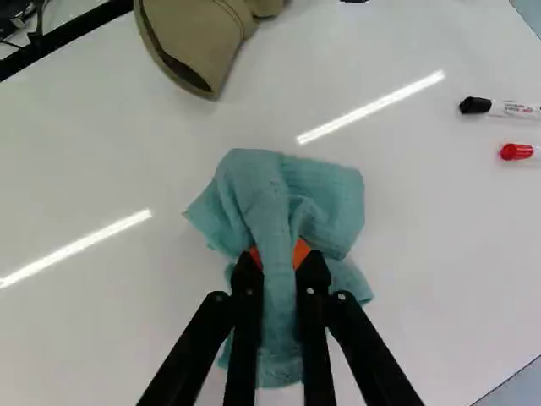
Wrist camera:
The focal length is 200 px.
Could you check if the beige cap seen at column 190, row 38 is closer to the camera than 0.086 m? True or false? False
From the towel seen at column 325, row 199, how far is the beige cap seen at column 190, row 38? 0.226 m
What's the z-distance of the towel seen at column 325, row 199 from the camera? 0.156 m
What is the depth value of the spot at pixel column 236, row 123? 0.235 m
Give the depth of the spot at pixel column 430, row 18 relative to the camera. 0.251 m
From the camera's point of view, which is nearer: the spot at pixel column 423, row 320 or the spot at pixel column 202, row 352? The spot at pixel column 202, row 352
